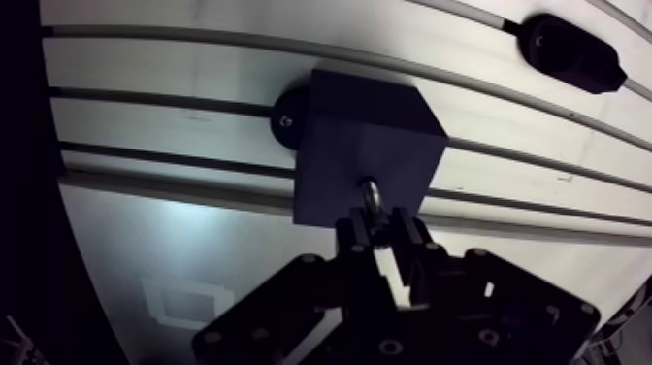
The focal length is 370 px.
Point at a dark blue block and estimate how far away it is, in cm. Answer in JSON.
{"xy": [359, 136], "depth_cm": 19.0}
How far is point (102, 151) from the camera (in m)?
0.273
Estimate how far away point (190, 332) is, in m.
0.412
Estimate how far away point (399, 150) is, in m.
0.195
